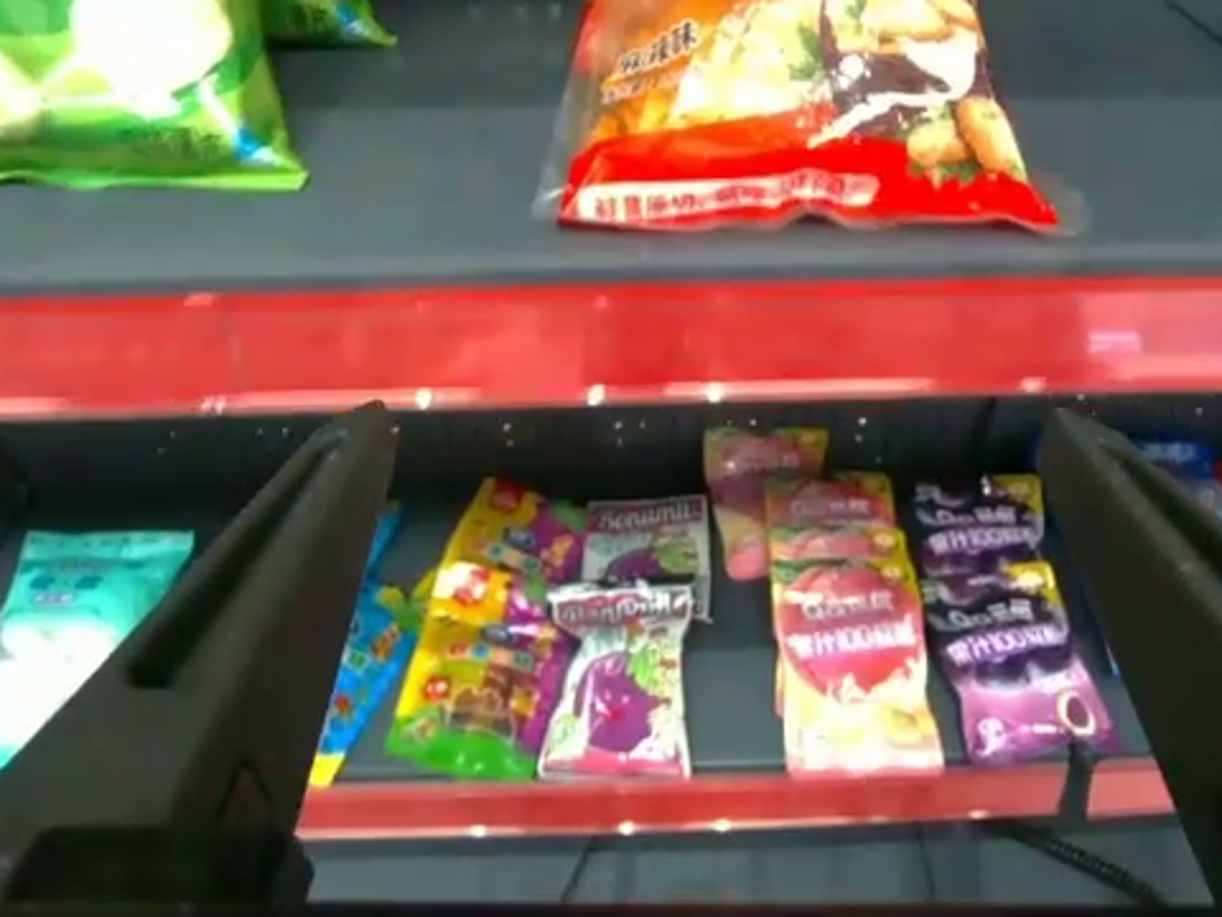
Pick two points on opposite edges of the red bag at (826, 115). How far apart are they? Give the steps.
Physical span ≈ 15.5 cm
Edge pixels: (569, 114), (1007, 117)
Apparent span = √((1007 − 569)² + (117 − 114)²) = 438 px
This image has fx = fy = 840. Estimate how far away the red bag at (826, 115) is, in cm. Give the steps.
Distance = focal length × physical span ÷ apparent span = 840 × 15.5 ÷ 438 = 29.7 cm
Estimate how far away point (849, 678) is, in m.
0.613
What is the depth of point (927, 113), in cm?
28.2
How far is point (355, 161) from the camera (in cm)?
33.4
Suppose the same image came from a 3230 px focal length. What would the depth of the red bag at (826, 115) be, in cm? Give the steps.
Distance = focal length × physical span ÷ apparent span = 3230 × 15.5 ÷ 438 = 114.3 cm
